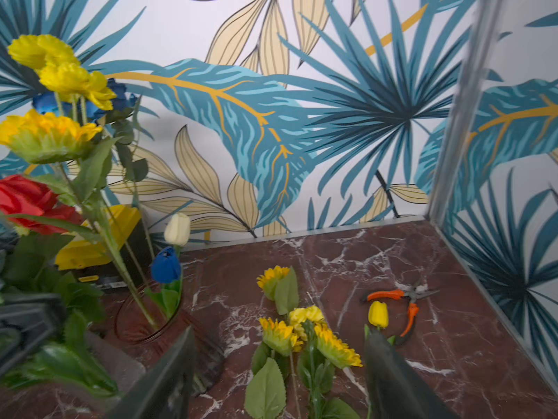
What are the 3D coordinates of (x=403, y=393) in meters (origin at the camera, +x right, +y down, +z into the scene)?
(0.035, 0.049, 0.067)

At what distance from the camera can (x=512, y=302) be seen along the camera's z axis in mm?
484

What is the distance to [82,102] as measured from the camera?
31.1cm

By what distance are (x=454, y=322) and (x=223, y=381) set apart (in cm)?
46.4

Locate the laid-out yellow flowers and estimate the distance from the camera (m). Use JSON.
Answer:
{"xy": [306, 337], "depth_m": 0.458}

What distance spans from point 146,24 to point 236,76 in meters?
0.187

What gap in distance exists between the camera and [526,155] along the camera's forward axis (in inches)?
16.09

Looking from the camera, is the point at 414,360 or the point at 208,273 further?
the point at 208,273

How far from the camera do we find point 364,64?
49.1 cm

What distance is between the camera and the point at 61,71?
26.5 cm

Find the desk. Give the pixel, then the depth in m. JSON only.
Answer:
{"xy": [348, 254], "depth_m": 0.628}

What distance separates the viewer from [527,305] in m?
0.449

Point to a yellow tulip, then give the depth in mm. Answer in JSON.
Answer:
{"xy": [378, 313], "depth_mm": 468}

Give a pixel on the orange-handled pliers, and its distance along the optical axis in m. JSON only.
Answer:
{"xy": [407, 300], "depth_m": 0.511}

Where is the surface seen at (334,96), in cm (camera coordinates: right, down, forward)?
(12.4, -23.7, 52.7)

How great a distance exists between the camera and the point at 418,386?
0.217ft

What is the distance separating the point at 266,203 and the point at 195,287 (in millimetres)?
286

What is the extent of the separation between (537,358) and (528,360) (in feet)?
0.250

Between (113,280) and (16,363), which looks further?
(113,280)

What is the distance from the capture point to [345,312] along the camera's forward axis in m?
0.516

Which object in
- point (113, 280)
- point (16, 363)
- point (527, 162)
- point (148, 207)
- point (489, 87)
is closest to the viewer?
point (16, 363)
